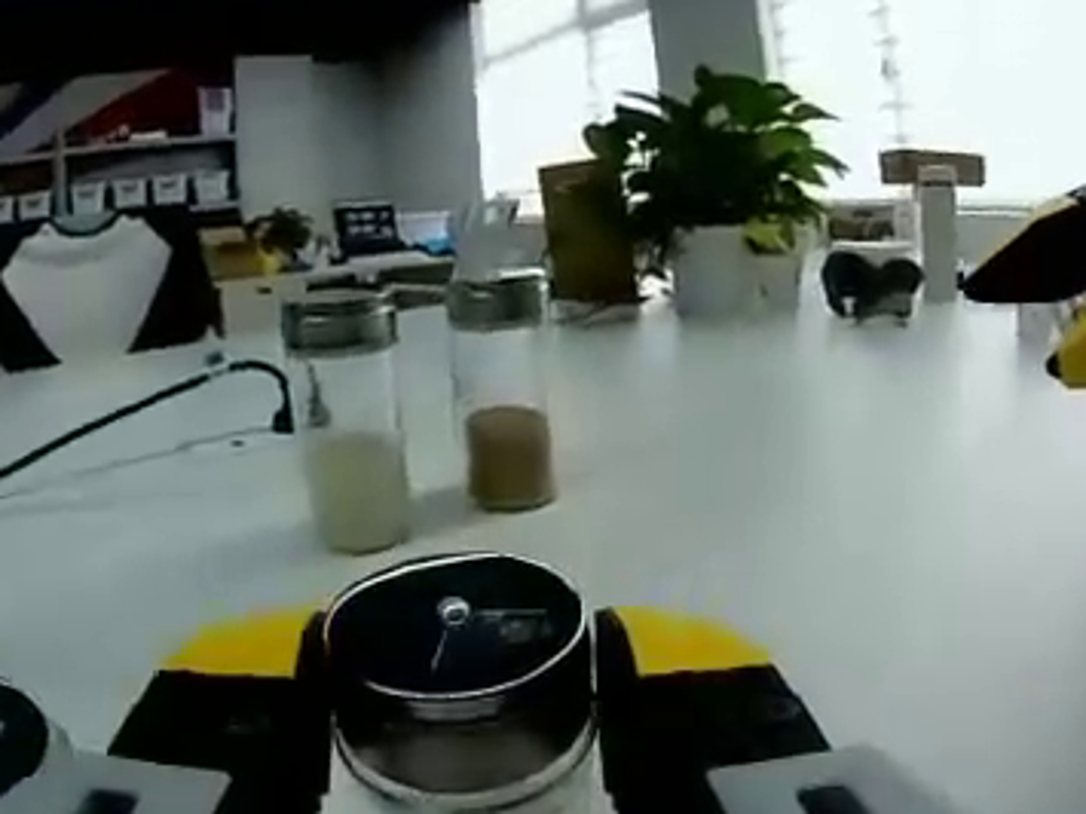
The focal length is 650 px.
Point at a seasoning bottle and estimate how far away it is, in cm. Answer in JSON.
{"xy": [338, 335], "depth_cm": 27.6}
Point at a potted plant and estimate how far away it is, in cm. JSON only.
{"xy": [726, 169], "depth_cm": 83.3}
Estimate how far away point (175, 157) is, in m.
4.50
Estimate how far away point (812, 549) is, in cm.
24.9
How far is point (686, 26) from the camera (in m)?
2.63
